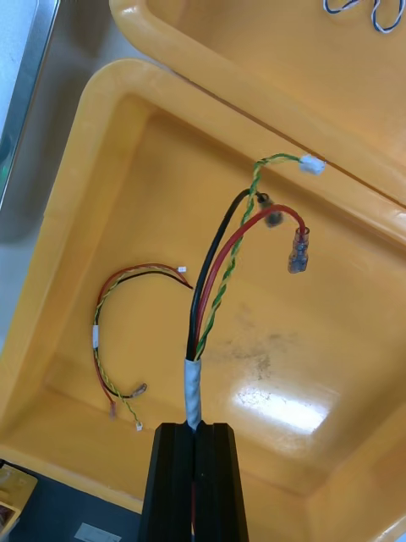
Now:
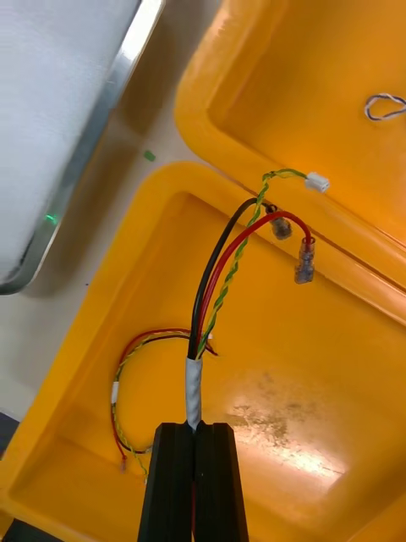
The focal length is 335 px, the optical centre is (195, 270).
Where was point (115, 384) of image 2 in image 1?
[95, 327]
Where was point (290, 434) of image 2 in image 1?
[274, 366]
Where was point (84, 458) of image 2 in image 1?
[72, 406]
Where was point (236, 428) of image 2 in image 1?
[219, 365]
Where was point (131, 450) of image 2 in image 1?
[119, 395]
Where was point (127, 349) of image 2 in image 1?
[102, 290]
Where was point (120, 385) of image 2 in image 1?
[100, 329]
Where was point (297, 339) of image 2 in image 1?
[272, 265]
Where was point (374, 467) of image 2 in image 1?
[358, 393]
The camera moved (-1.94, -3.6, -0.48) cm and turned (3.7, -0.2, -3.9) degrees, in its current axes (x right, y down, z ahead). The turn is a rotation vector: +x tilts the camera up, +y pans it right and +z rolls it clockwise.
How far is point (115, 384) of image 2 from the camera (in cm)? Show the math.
In image 1: (95, 327)
Lens distortion: small
Corrected for the turn = (95, 327) rotated by (-3.7, 0.2, 3.9) degrees = (91, 342)
Disparity in y = 342 − 384 = -42 px
Pixels from centre = 342 − 270 = 72 px
Depth = (focal length × move down − pixels from centre × move ahead) ÷ disparity = (335 × (-3.6) − 72 × (-0.48)) ÷ (-42) = (-1206 − (-34.56)) ÷ (-42) = -1171.44 ÷ (-42) = 27.9 cm
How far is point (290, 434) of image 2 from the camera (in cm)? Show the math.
In image 1: (274, 366)
Lens distortion: small
Corrected for the turn = (274, 366) rotated by (-3.7, 0.2, 3.9) degrees = (269, 395)
Disparity in y = 395 − 434 = -39 px
Pixels from centre = 395 − 270 = 125 px
Depth = (focal length × move down − pixels from centre × move ahead) ÷ disparity = (335 × (-3.6) − 125 × (-0.48)) ÷ (-39) = (-1206 − (-60)) ÷ (-39) = -1146 ÷ (-39) = 29.4 cm
